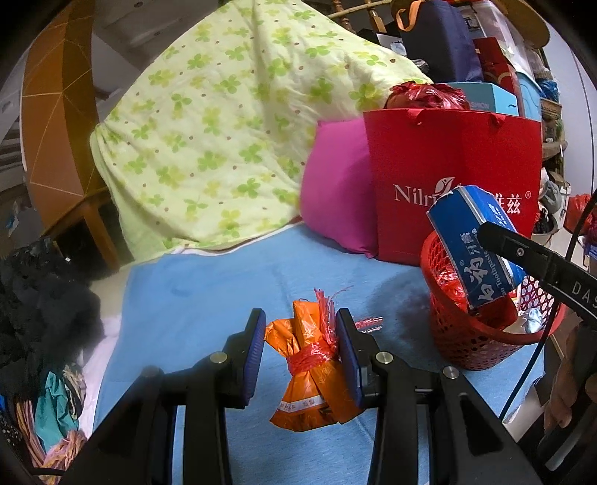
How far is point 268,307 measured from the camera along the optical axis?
0.472 metres

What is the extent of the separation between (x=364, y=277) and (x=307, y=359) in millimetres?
399

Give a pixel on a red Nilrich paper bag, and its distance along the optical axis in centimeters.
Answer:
(455,179), 28.4 centimeters

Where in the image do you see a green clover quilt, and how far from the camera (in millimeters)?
[209, 142], 892 millimeters

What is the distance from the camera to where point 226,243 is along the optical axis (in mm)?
844

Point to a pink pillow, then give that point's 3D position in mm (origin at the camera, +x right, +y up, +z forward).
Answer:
(336, 194), at (95, 150, 541)

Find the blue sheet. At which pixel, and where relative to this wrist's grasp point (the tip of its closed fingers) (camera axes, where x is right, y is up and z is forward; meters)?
(209, 284), offset (-0.256, -0.047, 0.497)

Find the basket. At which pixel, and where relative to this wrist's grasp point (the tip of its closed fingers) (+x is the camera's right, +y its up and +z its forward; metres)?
(466, 340), offset (0.197, -0.063, 0.067)

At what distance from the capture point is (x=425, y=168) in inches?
12.25

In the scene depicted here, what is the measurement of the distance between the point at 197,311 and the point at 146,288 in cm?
25.4

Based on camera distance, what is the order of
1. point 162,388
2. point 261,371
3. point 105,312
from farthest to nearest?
point 105,312, point 261,371, point 162,388

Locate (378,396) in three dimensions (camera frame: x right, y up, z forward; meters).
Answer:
(0.029, -0.051, 0.067)

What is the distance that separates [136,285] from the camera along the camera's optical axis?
621 millimetres

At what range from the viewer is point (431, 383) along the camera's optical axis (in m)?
0.066

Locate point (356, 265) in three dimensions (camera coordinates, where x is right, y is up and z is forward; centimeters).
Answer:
(13.8, -2.3, 52.0)

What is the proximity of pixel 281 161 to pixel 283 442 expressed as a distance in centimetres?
98.9

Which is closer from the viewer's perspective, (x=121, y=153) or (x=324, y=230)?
(x=324, y=230)

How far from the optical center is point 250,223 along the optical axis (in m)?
0.908

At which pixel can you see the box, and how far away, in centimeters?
(474, 246), 12.9 centimeters

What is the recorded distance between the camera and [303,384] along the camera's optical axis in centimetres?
9.8

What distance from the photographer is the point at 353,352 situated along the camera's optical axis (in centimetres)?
8.8

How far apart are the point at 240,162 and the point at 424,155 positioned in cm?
84.4

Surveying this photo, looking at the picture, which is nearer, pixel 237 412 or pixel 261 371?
pixel 237 412
